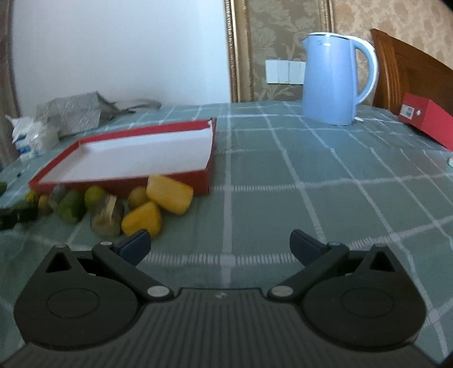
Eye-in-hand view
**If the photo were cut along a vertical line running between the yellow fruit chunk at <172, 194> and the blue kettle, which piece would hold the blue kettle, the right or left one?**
Right.

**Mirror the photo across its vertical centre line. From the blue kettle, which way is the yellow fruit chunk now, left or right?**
Right.

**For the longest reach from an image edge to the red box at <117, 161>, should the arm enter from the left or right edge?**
Right.

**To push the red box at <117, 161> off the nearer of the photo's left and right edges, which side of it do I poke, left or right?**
Right.

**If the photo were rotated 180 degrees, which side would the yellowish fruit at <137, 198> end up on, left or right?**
Right.

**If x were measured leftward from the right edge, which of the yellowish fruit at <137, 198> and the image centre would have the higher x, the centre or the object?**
The object.

